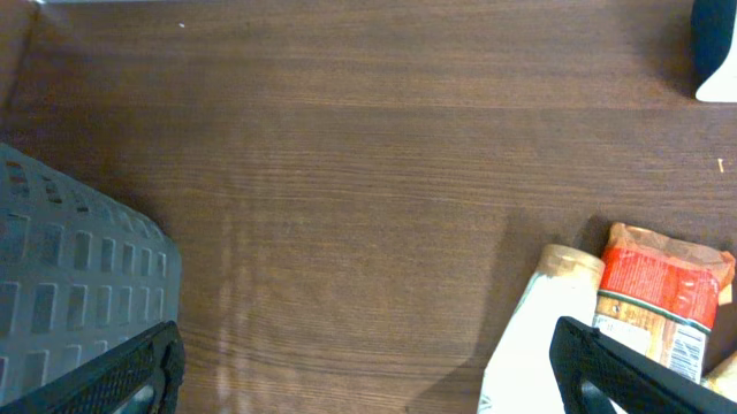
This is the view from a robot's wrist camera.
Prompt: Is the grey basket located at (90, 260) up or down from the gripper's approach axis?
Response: down

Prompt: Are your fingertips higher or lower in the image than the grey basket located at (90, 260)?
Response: lower

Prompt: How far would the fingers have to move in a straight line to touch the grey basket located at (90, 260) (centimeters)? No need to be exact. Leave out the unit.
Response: 24

